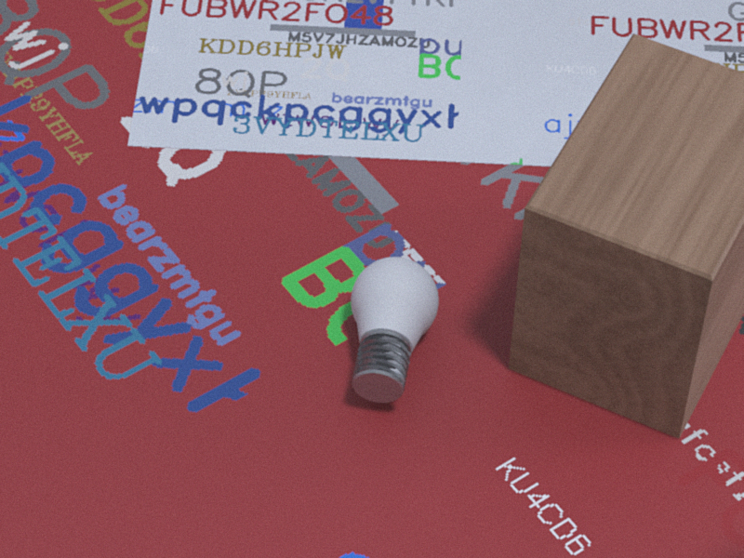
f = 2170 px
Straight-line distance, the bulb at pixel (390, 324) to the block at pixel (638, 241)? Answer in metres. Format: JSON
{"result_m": 0.076}

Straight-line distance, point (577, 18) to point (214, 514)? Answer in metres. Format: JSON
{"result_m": 0.205}

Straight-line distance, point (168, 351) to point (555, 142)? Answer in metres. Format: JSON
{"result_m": 0.131}

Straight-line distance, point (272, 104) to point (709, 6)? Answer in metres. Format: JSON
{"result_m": 0.138}

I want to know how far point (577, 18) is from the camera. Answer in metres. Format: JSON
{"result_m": 0.659}

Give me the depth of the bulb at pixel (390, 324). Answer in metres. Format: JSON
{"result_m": 0.561}

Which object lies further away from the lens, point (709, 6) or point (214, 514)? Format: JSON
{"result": "point (709, 6)"}

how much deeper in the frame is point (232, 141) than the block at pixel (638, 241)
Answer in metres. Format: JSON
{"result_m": 0.109}

